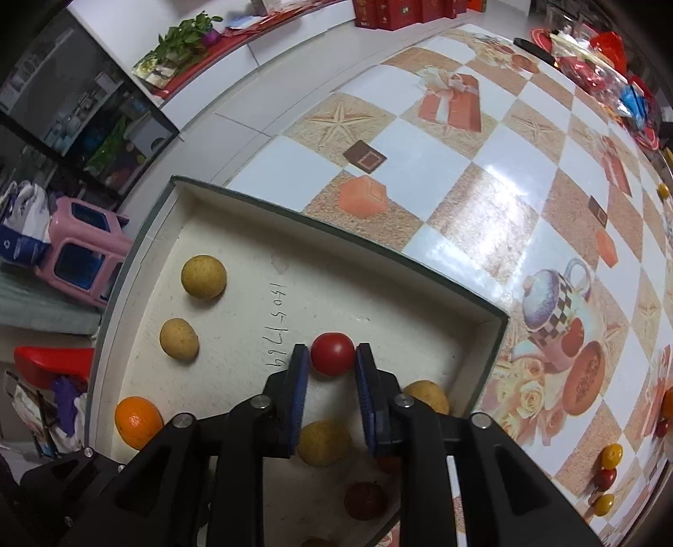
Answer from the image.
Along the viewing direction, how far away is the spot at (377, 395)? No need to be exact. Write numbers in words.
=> eight centimetres
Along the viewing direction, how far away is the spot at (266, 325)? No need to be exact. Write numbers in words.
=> fourteen centimetres
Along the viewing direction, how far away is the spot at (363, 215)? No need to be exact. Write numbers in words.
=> fifteen centimetres
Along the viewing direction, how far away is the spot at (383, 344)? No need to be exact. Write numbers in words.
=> thirteen centimetres
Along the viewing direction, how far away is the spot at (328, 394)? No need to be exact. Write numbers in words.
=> thirteen centimetres
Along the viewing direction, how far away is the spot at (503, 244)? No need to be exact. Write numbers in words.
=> thirteen centimetres
